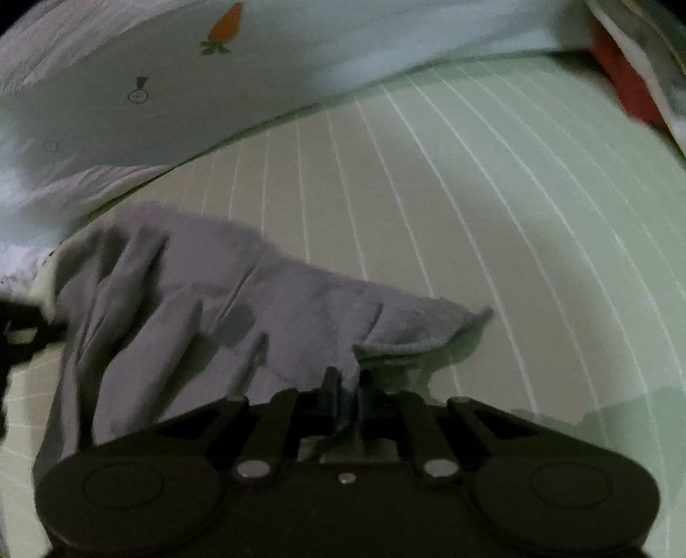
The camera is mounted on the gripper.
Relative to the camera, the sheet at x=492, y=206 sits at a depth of 20.9 centimetres.
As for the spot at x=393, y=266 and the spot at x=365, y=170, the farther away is the spot at x=365, y=170.
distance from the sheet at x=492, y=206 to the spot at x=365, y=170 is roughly 11.4 centimetres
